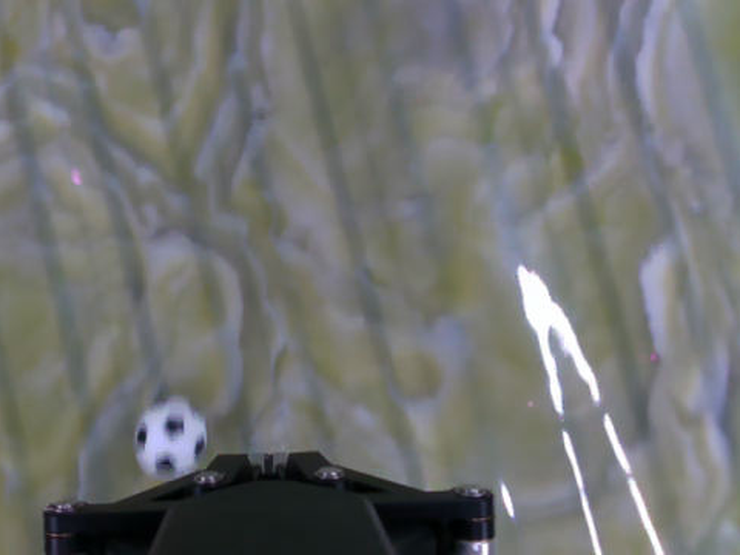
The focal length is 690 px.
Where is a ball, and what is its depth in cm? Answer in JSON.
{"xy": [170, 432], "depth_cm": 33.4}
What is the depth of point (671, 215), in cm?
36.3
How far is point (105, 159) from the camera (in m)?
0.372
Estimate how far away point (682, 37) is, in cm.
36.5
